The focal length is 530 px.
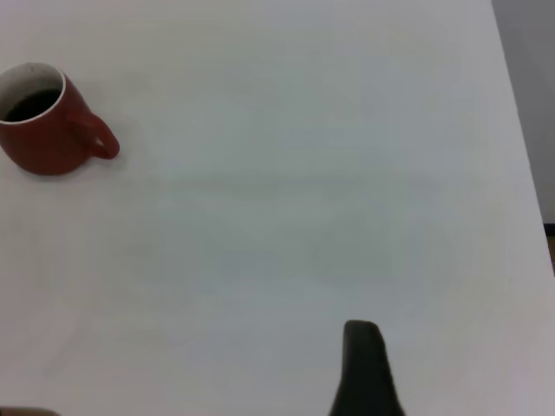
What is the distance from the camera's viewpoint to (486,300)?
49.6cm

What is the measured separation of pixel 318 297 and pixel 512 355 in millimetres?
177

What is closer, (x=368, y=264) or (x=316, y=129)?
(x=368, y=264)

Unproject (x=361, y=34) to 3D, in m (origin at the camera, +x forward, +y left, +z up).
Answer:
(0.660, -0.110, 0.222)

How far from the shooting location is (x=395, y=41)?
65.5 cm

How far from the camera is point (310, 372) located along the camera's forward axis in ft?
1.514

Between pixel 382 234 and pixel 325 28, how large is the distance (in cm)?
29.2

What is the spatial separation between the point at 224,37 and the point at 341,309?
0.370 meters

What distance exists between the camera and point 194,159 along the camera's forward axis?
1.862 feet

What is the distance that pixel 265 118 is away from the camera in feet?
1.954

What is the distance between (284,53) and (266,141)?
13.4cm

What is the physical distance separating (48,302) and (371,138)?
0.368 m

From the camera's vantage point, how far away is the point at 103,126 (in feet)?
1.751

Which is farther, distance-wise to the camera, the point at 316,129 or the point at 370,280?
the point at 316,129

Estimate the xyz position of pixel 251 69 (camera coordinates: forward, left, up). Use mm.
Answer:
(631, 26, 171)

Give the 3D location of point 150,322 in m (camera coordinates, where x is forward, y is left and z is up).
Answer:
(0.482, 0.111, -0.101)

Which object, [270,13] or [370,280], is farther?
[270,13]

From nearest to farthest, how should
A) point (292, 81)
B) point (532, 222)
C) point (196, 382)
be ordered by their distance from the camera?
point (196, 382) → point (532, 222) → point (292, 81)

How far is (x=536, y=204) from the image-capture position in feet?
1.792

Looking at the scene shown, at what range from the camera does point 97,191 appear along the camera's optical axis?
0.548 metres

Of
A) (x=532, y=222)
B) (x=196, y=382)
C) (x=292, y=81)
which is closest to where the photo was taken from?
(x=196, y=382)

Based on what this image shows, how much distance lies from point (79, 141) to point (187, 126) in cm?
11.6

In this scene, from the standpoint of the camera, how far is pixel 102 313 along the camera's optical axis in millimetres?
486
